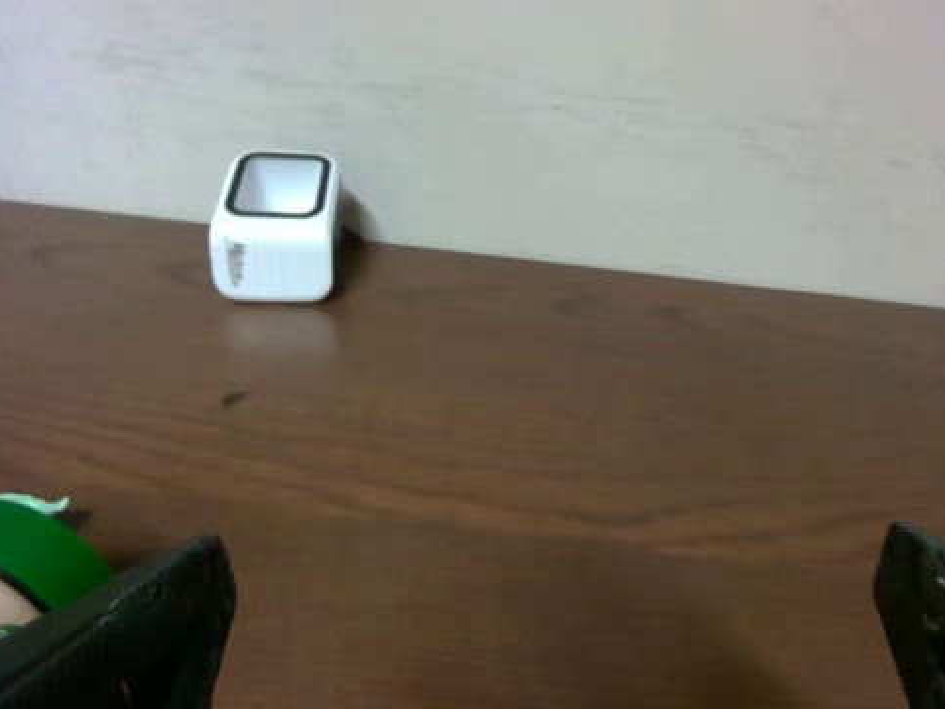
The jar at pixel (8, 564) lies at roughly 20.6 cm from the camera.
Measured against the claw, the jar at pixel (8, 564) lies left.
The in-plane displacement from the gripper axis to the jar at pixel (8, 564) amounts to 17.5 cm left and 7.7 cm down.
